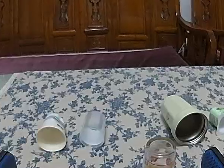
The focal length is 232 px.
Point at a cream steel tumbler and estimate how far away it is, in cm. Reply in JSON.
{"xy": [185, 120], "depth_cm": 54.5}
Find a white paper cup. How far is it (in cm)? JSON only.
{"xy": [53, 132], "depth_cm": 51.4}
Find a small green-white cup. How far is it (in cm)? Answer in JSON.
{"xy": [222, 120], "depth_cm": 55.1}
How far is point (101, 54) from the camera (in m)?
1.507
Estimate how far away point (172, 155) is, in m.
0.377
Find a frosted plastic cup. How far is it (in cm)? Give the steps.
Location: (93, 128)
Endpoints: (89, 146), (99, 111)
Size in the image = sqrt((99 - 89)^2 + (146 - 111)^2) = 36 px
Actual size: about 9.1 cm
Distance = focal length * actual size / size in the image = 232 * 9.1 / 36 = 58.6 cm
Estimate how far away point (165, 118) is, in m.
0.586
